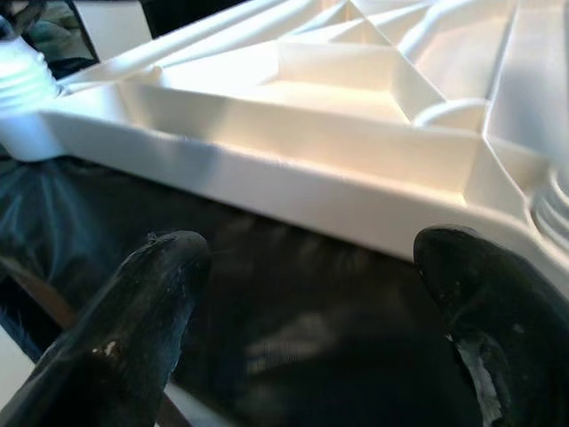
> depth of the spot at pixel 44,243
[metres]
0.181 m
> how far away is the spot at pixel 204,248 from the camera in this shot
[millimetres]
93 mm
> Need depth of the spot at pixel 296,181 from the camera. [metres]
0.137 m
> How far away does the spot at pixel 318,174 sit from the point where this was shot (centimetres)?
12.9 cm
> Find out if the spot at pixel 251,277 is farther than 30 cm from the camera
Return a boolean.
false
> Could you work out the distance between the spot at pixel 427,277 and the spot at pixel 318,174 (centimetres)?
5.4 cm
